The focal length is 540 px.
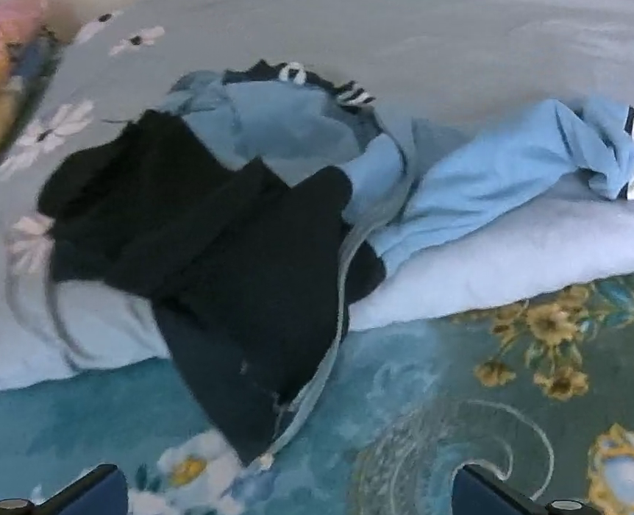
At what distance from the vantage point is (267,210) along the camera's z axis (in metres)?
0.415

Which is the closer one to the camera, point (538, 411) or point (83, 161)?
point (538, 411)

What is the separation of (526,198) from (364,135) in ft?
0.585

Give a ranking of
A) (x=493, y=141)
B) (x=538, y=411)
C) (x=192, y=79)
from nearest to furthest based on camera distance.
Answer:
(x=538, y=411), (x=493, y=141), (x=192, y=79)

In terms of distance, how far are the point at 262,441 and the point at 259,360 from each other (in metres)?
0.061

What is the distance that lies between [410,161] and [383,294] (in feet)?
0.414

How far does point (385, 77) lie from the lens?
645mm

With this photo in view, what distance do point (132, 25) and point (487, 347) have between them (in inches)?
41.16

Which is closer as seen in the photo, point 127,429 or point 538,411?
point 538,411

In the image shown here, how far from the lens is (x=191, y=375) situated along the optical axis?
15.83 inches

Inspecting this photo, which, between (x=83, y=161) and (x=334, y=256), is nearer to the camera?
(x=334, y=256)

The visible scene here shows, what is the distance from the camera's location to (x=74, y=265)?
0.481m

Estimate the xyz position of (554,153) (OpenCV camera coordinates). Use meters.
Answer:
(0.199, -0.093, 0.429)

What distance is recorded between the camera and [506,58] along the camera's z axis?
0.635 metres

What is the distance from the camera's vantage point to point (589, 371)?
37.6cm

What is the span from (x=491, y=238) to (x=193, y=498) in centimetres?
30.8

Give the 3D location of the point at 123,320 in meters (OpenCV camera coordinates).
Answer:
(-0.166, 0.051, 0.449)

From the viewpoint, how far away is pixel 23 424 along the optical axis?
45.6 centimetres

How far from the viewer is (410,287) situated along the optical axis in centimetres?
42.6

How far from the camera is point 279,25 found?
0.862 meters

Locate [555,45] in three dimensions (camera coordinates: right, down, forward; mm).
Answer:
(313, -291, 644)

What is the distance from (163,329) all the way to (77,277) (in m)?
0.136

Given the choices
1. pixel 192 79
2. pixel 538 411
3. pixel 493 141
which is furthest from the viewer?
pixel 192 79
